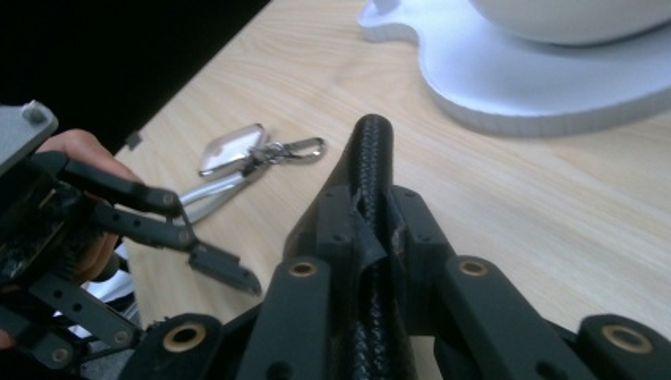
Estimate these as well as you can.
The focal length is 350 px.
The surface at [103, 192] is 9.4 centimetres above the table.
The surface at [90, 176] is 10.3 centimetres above the table.
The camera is 15.7 centimetres above the table.
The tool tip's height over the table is 7.1 centimetres.
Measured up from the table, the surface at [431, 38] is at 1.5 centimetres.
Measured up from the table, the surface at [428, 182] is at 0.0 centimetres.
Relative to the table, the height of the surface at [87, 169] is 10.5 centimetres.
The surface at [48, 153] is 11.9 centimetres above the table.
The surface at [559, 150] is 0.0 centimetres above the table.
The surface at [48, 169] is 11.6 centimetres above the table.
